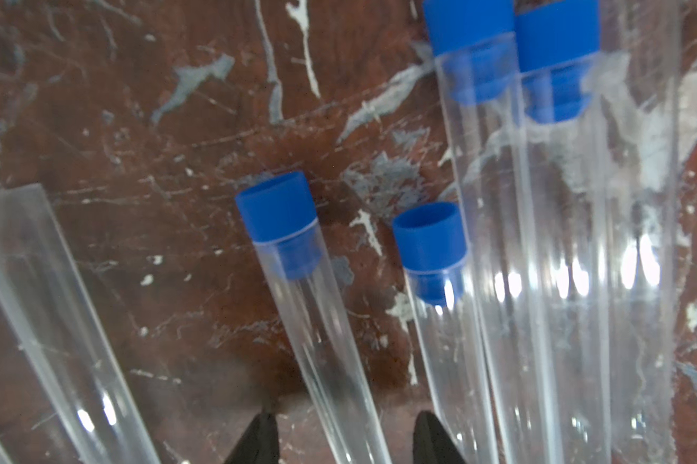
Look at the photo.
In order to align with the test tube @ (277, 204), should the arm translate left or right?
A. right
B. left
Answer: B. left
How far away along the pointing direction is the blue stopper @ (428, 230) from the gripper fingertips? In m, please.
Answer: 0.005 meters
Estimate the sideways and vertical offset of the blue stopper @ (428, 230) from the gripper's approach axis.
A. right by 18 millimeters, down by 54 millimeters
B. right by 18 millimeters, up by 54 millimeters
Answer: B. right by 18 millimeters, up by 54 millimeters
